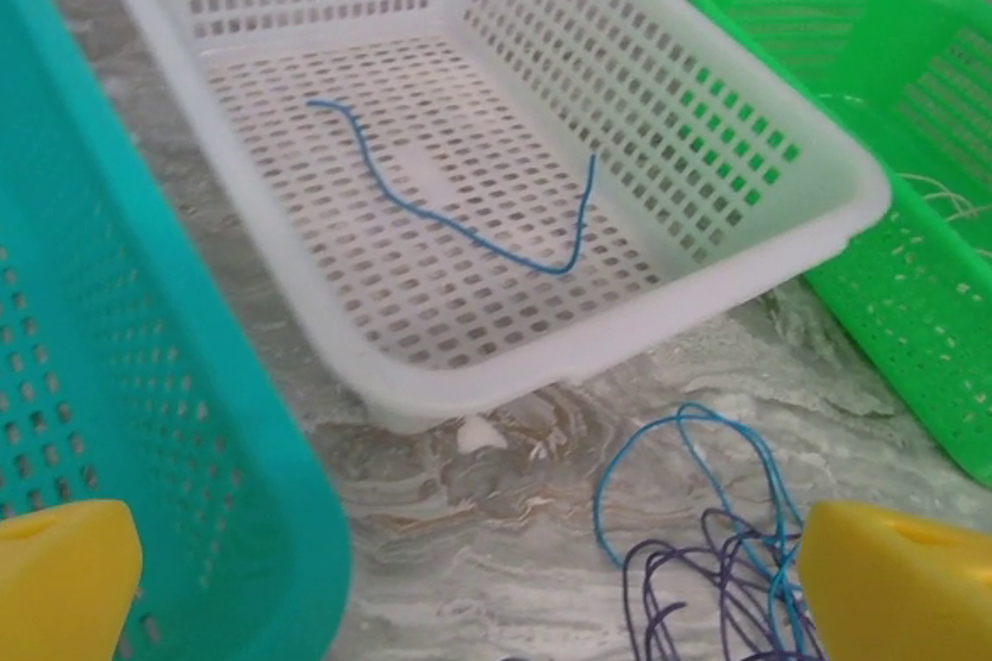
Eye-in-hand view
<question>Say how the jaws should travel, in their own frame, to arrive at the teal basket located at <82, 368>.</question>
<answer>6.1 in left / 2.8 in down / 6.1 in forward</answer>
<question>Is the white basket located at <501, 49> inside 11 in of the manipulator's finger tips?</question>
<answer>no</answer>
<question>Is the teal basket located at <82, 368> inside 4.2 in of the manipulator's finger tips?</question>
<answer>no</answer>
